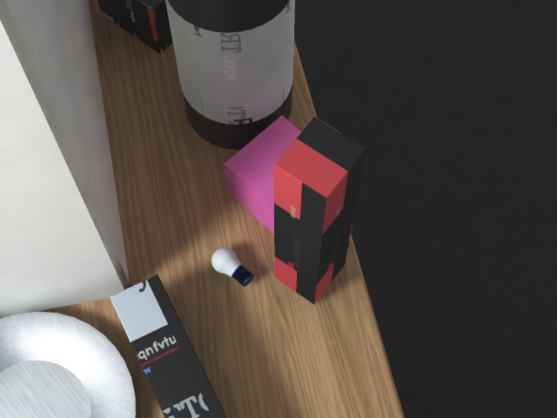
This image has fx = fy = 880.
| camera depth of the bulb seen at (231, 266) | 65 cm |
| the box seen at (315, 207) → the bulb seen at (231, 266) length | 16 cm |
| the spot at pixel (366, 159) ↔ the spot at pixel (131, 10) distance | 75 cm |
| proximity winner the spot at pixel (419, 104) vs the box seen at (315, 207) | the box seen at (315, 207) |
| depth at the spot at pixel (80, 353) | 63 cm |
